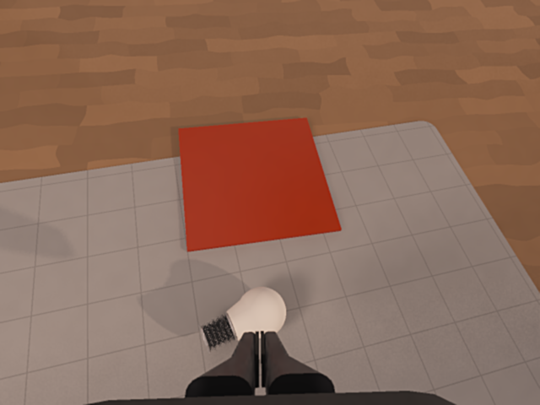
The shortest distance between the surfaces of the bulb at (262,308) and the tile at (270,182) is 0.037 m.
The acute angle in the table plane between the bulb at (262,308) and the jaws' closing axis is 24°.
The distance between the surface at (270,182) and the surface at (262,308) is 0.103 m.
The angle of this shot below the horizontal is 59°.
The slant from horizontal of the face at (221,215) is 0°.
